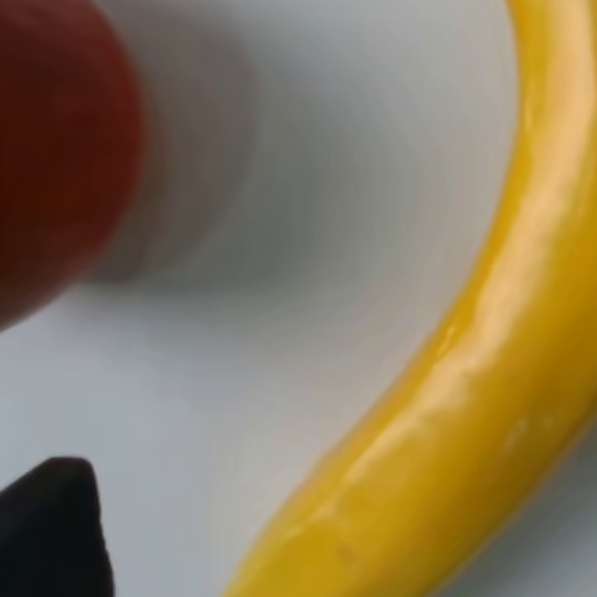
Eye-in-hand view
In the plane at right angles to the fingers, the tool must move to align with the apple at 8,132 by seven centimetres to the left and three centimetres up.
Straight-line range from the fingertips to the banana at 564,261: five centimetres.
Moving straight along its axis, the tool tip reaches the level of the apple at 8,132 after five centimetres.
